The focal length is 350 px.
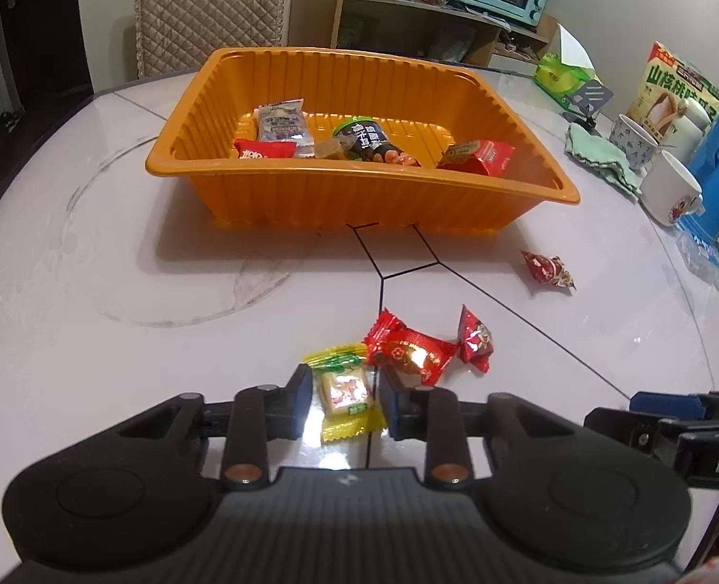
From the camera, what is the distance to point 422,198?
0.213m

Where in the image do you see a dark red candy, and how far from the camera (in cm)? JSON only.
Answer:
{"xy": [547, 269], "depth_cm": 23.1}

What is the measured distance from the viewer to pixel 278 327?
0.191m

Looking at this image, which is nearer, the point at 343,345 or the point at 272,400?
the point at 272,400

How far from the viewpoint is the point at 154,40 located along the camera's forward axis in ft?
2.166

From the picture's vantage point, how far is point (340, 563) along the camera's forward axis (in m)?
0.040

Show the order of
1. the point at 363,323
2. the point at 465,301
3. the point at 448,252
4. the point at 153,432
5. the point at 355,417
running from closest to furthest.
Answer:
1. the point at 153,432
2. the point at 355,417
3. the point at 363,323
4. the point at 465,301
5. the point at 448,252

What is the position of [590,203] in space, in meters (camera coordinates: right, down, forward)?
(0.269, -0.100, 0.337)

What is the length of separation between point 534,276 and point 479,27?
1193 millimetres

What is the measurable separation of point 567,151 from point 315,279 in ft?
1.331

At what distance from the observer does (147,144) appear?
0.873ft

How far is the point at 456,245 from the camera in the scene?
0.252 meters

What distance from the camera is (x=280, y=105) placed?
28.3cm

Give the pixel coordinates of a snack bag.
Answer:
(679, 98)

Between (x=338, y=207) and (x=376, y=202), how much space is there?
2.4 centimetres

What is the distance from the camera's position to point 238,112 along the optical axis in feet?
0.972

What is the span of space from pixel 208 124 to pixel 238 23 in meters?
0.856

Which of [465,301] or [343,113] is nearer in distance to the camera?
[465,301]

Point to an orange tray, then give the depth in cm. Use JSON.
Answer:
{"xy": [366, 195], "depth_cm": 20.7}

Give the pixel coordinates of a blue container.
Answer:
[716,167]

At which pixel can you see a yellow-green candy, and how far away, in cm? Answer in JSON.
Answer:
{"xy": [345, 393], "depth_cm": 16.2}

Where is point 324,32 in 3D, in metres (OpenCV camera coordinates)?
(-0.093, -0.723, 0.790)
